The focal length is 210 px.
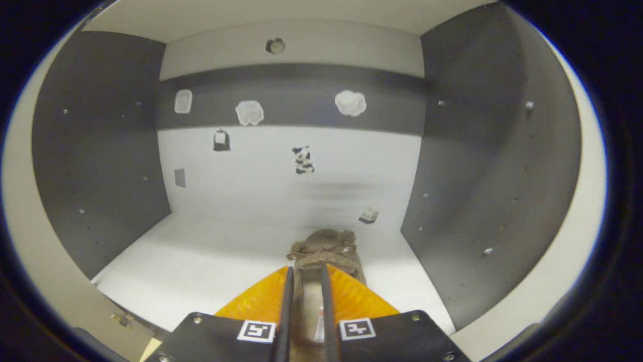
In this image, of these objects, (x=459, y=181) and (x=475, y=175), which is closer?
(x=475, y=175)

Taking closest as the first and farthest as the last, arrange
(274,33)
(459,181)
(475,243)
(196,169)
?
(475,243) < (459,181) < (274,33) < (196,169)

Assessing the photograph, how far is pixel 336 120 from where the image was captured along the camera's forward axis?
30.4cm

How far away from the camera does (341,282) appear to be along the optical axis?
0.122 meters

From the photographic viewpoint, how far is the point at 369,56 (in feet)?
0.875

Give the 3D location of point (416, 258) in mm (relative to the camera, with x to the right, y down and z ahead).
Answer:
(163, 147, 297)

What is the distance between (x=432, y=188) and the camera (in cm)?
28.0

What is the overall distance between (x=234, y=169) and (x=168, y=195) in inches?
7.04

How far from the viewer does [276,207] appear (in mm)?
355

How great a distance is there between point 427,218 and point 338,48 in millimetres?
335

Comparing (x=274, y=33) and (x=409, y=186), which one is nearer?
(x=274, y=33)

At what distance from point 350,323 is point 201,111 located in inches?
14.59

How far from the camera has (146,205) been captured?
0.274m

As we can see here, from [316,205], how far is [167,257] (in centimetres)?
27.5

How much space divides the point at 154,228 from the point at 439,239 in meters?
0.493

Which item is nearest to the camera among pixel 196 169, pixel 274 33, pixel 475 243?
pixel 475 243

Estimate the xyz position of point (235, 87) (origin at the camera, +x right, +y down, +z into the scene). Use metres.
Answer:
(-0.136, -0.172, 0.278)

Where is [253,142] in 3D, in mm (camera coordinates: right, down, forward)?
(-110, -72, 311)

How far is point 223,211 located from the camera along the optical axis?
35.6 cm

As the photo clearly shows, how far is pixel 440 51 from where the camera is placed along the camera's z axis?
20.7cm

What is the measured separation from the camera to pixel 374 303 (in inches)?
3.55

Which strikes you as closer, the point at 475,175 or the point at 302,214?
the point at 475,175

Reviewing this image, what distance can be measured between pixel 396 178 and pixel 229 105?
315 mm
